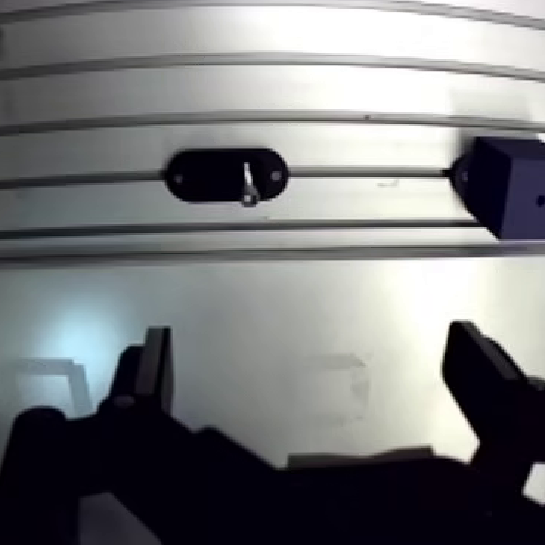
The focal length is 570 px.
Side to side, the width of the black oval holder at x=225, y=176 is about 0.05 m.
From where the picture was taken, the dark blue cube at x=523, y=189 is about 0.42 m away.
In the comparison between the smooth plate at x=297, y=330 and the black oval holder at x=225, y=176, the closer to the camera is the black oval holder.
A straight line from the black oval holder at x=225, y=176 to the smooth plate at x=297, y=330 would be 0.17 m long.
